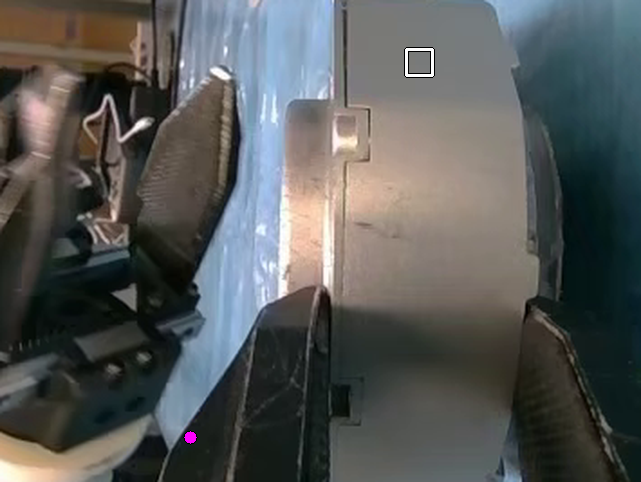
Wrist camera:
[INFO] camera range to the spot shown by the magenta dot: 7 centimetres
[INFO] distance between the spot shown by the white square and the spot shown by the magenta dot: 6 centimetres
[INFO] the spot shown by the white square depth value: 10 centimetres
